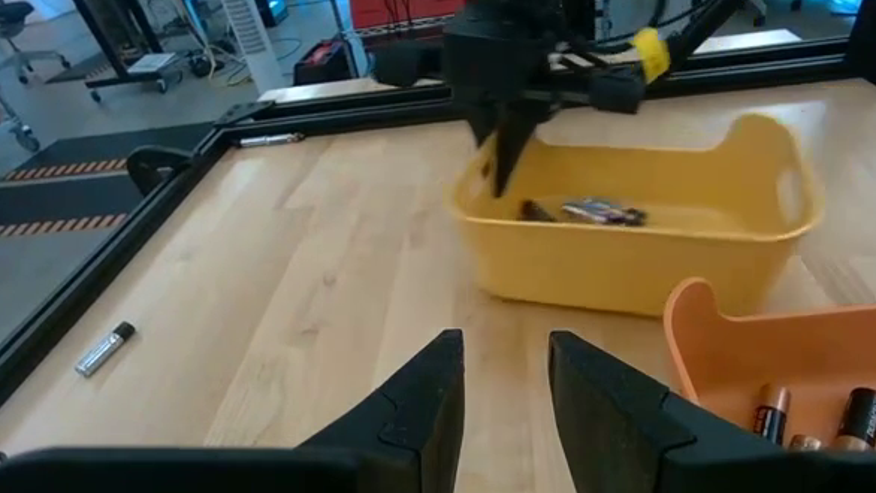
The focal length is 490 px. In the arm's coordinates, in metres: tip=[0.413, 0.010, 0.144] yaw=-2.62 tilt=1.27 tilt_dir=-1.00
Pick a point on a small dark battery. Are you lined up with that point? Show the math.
Small dark battery: at (866, 404)
Going straight down, the gripper lands: below the picture
Gap right in the picture ≈ 0.156 m
Gap up in the picture ≈ 0.063 m
Picture right, in the arm's axes = (cos(yaw), sin(yaw)) = (cos(-2.62), sin(-2.62)) = (-0.867, -0.498)
Picture up, in the arm's axes = (-sin(yaw), cos(yaw)) = (0.498, -0.867)
Move = gap right × picture right + gap up × picture up = 0.156 × (-0.867, -0.498) + 0.063 × (0.498, -0.867) = (-0.104, -0.132) m
Target = tip + move = (0.413, 0.010) + (-0.104, -0.132) = (0.309, -0.122) m
Length of the move = √((-0.104)² + (-0.132)²) = 0.168 m
Lined up (within 0.02 m)? 0.168 ≥ 0.02, so no
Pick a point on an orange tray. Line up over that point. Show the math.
Orange tray: at (830, 351)
Going straight down, the gripper lands: below the picture
Gap right in the picture ≈ 0.151 m
Gap up in the picture ≈ 0.088 m
Picture right, in the arm's axes = (cos(yaw), sin(yaw)) = (cos(-2.62), sin(-2.62)) = (-0.867, -0.498)
Picture up, in the arm's axes = (-sin(yaw), cos(yaw)) = (0.498, -0.867)
Move = gap right × picture right + gap up × picture up = 0.151 × (-0.867, -0.498) + 0.088 × (0.498, -0.867) = (-0.087, -0.151) m
Target = tip + move = (0.413, 0.010) + (-0.087, -0.151) = (0.326, -0.141) m
Length of the move = √((-0.087)² + (-0.151)²) = 0.174 m
Lined up before moving (within 0.02 m)? 0.174 ≥ 0.02, so no
